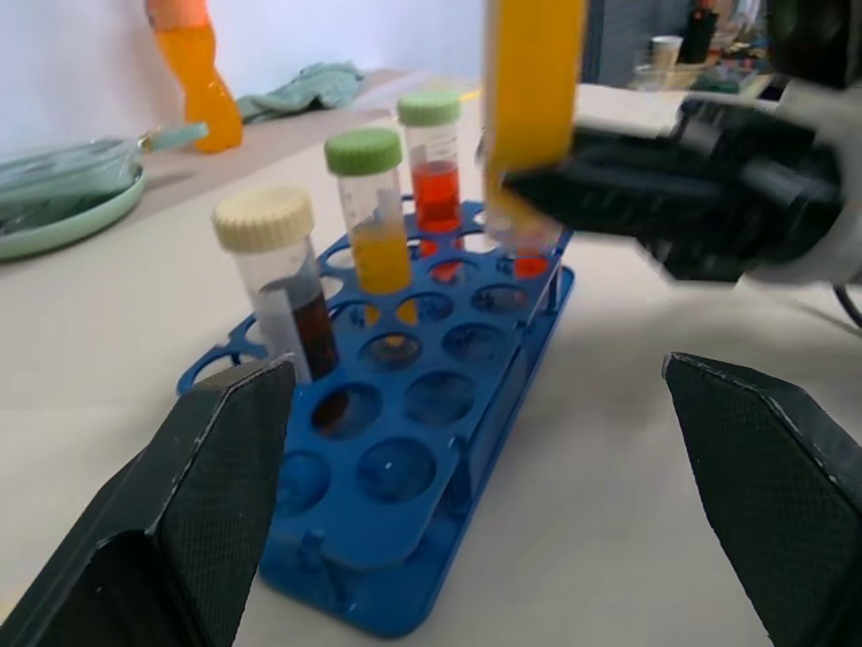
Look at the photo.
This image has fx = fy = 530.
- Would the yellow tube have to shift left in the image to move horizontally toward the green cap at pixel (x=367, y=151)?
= yes
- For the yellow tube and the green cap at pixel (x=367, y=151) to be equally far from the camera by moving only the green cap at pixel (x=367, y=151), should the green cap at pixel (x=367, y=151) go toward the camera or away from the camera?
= toward the camera
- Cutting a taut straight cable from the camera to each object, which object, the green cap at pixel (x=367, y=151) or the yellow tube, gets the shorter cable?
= the yellow tube
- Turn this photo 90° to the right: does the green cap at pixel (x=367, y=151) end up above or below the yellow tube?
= above
